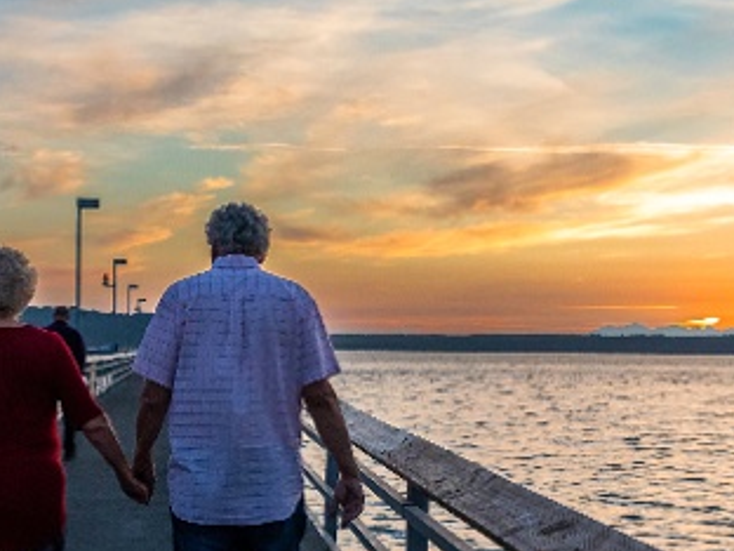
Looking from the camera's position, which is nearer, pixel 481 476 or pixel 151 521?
pixel 481 476

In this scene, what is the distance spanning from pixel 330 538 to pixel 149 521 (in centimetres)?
360

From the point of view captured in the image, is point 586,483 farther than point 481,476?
Yes

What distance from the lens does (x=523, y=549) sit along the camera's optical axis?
3440mm

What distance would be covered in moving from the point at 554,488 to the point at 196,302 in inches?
1079

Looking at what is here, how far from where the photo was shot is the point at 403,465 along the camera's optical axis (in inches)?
207

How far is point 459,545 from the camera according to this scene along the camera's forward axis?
4764mm

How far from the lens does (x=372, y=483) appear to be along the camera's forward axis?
621 cm

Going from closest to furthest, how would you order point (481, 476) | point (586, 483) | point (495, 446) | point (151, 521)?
point (481, 476), point (151, 521), point (586, 483), point (495, 446)

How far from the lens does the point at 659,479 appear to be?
35765 millimetres

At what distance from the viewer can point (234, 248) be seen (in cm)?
478

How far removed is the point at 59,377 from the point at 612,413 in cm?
7656

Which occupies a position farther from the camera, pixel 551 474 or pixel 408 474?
pixel 551 474

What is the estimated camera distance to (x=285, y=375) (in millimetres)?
4628

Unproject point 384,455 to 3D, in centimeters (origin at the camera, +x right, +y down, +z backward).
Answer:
(7, 75, -563)

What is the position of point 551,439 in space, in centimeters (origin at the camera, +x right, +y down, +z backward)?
(698, 624, -5183)

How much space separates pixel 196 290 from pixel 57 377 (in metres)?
0.56

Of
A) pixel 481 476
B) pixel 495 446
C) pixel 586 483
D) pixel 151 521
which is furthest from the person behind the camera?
pixel 495 446

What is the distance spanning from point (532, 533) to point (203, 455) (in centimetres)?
148

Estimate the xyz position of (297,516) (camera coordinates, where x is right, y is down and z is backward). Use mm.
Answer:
(-247, 859, -4784)

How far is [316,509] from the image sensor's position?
1493cm

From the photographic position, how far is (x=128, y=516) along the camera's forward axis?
1201 centimetres

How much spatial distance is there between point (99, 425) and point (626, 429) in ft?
191
